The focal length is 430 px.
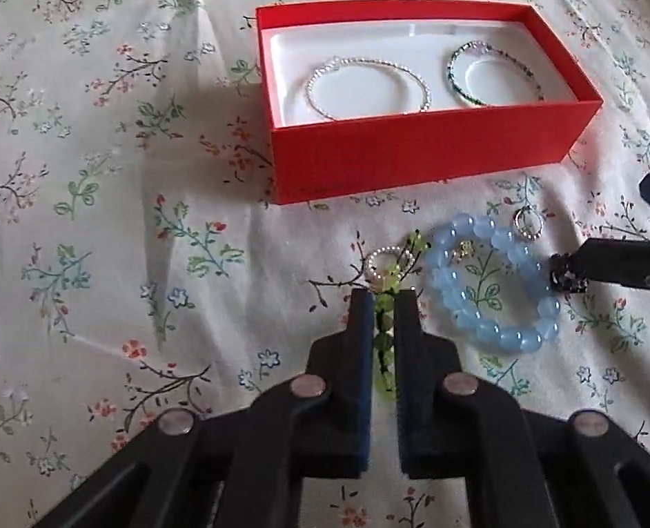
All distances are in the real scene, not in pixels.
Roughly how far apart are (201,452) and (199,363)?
10.9 centimetres

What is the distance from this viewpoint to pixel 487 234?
207 mm

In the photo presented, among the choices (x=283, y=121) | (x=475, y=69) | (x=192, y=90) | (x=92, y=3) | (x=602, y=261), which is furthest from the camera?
(x=92, y=3)

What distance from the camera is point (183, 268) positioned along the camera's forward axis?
0.631ft

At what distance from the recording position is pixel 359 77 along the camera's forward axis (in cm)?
20.5

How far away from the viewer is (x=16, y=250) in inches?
7.53

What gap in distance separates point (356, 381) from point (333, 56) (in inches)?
7.18

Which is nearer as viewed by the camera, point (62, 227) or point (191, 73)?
point (62, 227)

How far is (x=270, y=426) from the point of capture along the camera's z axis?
7.5cm

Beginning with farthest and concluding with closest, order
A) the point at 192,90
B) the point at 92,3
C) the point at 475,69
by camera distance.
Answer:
the point at 92,3, the point at 192,90, the point at 475,69

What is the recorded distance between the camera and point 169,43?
0.818ft

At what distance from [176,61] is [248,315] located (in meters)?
0.17

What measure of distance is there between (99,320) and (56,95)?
0.16 meters

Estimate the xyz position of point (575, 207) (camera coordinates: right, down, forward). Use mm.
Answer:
(145, -29, 215)

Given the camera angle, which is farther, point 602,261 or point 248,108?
point 248,108

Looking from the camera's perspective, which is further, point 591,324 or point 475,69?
point 475,69

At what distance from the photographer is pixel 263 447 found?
0.230 ft

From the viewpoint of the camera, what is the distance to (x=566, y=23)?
29.1 cm

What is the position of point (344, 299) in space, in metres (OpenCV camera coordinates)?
(0.009, 0.016, 0.194)

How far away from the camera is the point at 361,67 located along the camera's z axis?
0.681 feet

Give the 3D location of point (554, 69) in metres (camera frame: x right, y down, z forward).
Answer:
(0.140, -0.117, 0.213)

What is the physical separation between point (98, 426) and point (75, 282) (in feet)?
0.23

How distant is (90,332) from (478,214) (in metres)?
0.20
